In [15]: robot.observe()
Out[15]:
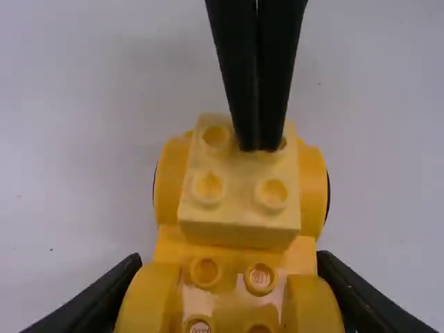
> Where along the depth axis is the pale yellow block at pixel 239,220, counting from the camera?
about 6.7cm
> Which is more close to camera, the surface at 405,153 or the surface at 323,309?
the surface at 323,309
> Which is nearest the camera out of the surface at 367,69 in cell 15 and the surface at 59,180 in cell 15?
the surface at 59,180 in cell 15
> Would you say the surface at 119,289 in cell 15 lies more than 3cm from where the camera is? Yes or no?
yes
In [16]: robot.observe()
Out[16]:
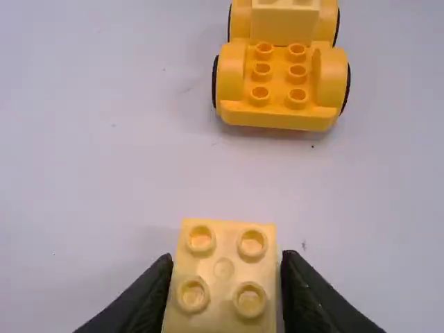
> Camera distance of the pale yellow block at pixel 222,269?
about 7.8cm
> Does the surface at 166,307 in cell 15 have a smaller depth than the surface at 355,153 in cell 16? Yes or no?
yes
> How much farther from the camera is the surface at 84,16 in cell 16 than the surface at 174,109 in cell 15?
5.7cm
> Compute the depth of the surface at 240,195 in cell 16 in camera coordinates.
about 11.8cm
